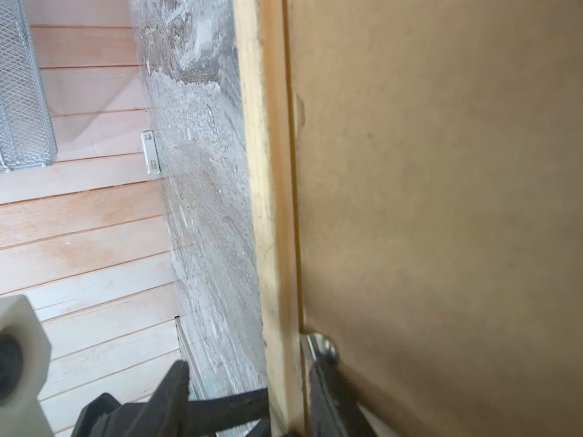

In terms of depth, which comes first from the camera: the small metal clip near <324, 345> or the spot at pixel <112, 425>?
small metal clip near <324, 345>
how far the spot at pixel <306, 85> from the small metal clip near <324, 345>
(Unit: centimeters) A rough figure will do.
7
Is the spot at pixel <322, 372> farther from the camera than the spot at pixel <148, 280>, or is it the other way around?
spot at pixel <148, 280>
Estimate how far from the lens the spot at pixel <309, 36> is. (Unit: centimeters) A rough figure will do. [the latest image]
7
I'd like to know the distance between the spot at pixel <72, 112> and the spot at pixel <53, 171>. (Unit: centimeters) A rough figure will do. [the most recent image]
10
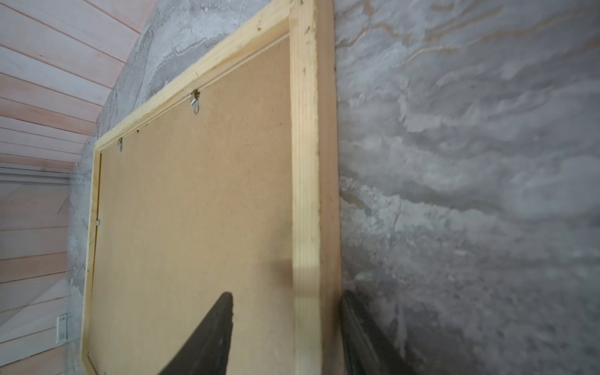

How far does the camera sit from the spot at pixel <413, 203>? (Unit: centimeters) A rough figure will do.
8
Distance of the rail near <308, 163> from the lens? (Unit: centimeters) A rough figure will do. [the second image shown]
9
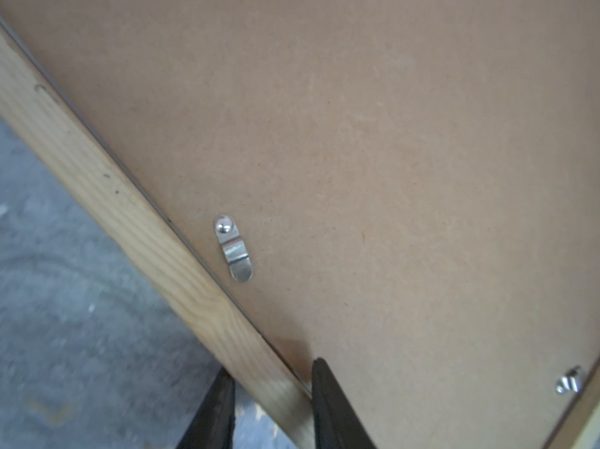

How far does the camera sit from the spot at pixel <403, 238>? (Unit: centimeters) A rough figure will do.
12
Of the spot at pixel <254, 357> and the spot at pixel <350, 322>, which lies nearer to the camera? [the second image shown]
spot at pixel <350, 322>
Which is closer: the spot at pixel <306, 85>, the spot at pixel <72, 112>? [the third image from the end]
spot at pixel <306, 85>
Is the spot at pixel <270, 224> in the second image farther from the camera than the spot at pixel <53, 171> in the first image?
No.
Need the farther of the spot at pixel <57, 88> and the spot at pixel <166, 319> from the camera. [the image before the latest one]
spot at pixel <57, 88>
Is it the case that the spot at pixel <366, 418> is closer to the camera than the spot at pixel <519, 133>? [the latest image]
Yes.
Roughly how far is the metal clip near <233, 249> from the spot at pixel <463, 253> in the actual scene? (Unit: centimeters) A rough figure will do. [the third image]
11
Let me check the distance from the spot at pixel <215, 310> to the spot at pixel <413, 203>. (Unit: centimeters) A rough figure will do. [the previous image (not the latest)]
9
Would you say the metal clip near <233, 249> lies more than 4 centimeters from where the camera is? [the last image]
Yes.
